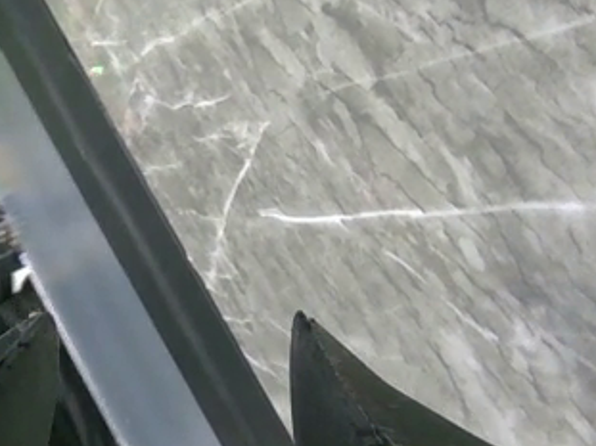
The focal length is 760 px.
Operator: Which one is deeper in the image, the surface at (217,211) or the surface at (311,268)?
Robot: surface at (217,211)
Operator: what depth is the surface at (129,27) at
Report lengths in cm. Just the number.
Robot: 34.1
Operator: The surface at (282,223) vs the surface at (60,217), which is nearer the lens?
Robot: surface at (282,223)
